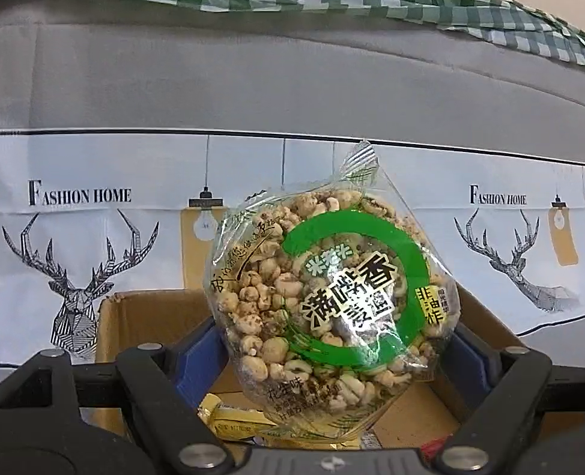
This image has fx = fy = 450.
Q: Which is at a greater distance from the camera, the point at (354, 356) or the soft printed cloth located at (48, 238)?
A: The soft printed cloth located at (48, 238) is further away.
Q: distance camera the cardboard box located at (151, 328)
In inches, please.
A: Depth: 11.8 inches.
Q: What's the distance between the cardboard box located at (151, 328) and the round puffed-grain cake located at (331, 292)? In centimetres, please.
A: I get 20.2 centimetres.
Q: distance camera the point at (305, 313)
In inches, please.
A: Depth: 5.3 inches.
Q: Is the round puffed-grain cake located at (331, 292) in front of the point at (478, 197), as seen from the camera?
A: Yes.
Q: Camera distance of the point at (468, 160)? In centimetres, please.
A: Close to 65.1 centimetres.
